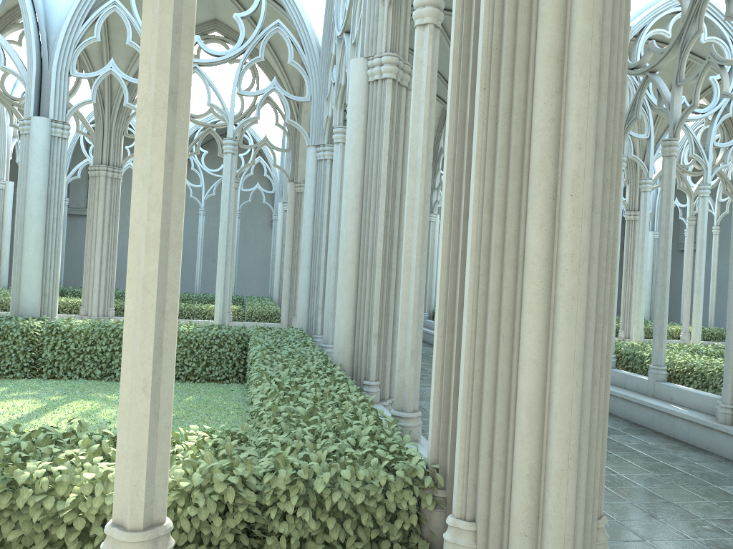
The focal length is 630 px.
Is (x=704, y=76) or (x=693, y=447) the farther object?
(x=704, y=76)

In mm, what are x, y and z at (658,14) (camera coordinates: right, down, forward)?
(5631, -5023, 12254)

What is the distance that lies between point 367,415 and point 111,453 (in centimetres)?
180

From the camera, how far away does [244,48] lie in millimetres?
10777

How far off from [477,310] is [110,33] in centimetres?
1386

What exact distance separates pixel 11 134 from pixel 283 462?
19.4 metres

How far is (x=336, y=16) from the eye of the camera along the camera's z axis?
9769mm

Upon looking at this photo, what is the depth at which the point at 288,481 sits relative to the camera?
9.68ft

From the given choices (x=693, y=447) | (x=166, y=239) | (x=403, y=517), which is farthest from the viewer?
(x=693, y=447)

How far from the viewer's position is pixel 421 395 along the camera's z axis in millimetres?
10124

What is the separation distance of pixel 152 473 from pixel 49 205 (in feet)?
29.5

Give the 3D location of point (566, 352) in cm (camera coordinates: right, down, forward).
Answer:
(80, 31, 254)

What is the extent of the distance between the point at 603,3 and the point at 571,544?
222 cm

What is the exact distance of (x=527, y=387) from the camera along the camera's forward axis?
261cm

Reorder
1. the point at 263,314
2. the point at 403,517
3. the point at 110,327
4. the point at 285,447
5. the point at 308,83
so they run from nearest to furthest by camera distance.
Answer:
the point at 403,517
the point at 285,447
the point at 110,327
the point at 308,83
the point at 263,314

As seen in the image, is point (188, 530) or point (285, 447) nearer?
point (188, 530)

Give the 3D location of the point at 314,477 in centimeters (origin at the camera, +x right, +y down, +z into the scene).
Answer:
(-27, 104, 325)

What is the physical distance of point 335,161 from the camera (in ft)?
31.1

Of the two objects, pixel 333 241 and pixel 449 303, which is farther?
pixel 333 241

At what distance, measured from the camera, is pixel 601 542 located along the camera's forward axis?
2.81 m

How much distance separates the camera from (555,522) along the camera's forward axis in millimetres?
2531

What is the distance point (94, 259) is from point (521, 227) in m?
13.8

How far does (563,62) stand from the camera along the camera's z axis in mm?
2615
